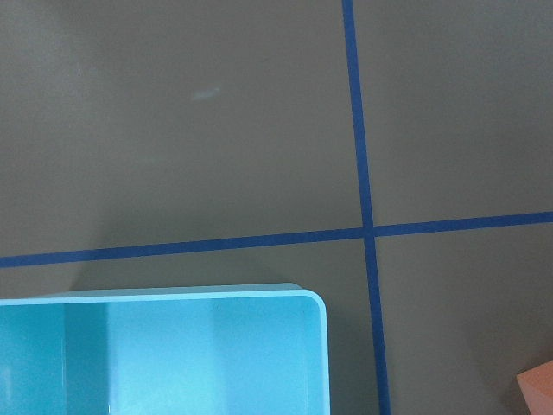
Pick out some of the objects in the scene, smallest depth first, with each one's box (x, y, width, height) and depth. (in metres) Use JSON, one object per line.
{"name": "orange block", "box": [517, 361, 36, 54], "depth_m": 0.348}
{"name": "light blue plastic bin", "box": [0, 284, 330, 131], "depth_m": 0.374}

